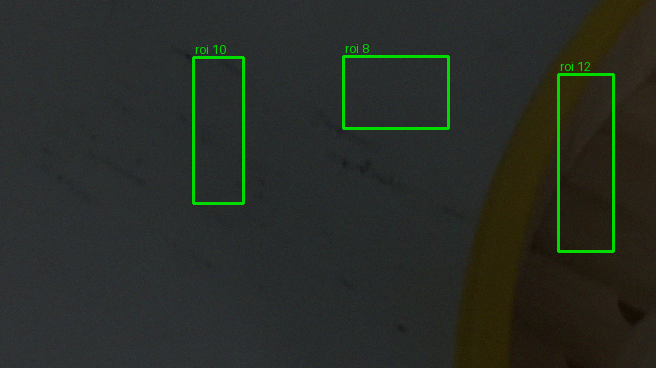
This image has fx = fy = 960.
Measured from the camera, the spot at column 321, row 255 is 21 cm away.
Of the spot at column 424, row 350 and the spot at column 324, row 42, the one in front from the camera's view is the spot at column 424, row 350.
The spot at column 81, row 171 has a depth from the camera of 23 cm.
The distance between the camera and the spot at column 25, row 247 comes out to 22 cm.
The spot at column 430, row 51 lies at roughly 23 cm from the camera.
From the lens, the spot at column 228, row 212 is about 22 cm away.
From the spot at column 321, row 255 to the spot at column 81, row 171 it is 6 cm.
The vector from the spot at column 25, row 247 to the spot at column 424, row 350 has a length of 9 cm.
